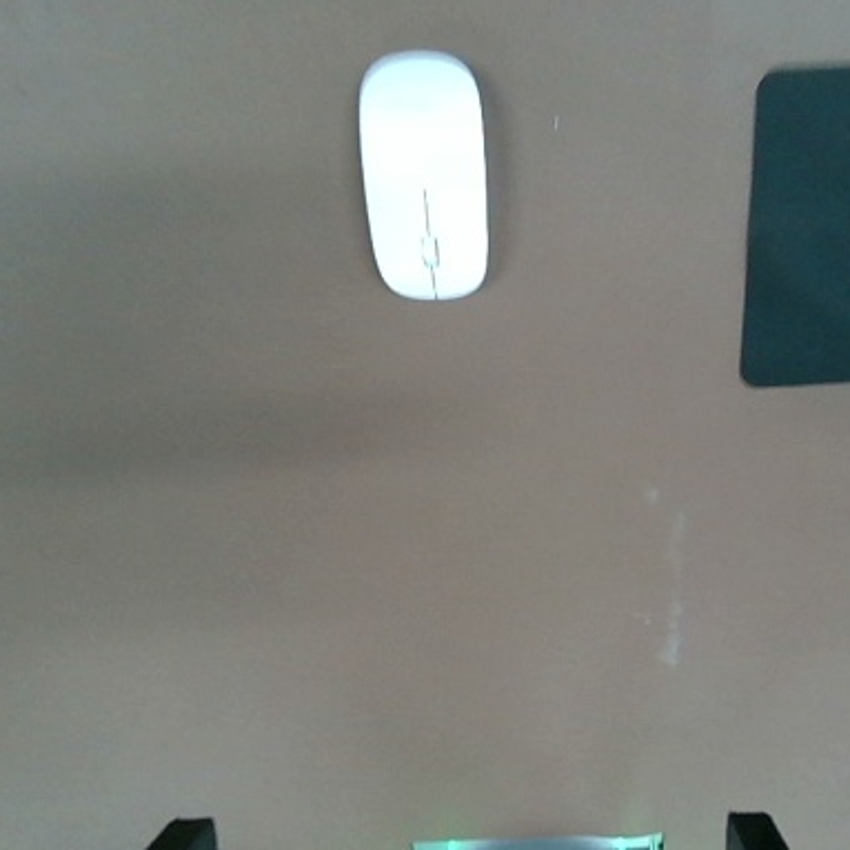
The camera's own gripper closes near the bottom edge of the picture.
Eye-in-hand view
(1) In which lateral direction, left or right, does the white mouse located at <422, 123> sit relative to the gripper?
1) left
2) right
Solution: 1
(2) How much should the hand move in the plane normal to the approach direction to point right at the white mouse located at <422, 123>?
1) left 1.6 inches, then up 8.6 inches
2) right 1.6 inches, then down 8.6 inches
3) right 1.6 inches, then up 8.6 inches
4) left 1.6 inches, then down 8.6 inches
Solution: 1
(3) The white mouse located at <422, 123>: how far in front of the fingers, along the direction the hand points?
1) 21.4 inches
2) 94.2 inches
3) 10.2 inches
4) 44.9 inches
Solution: 3
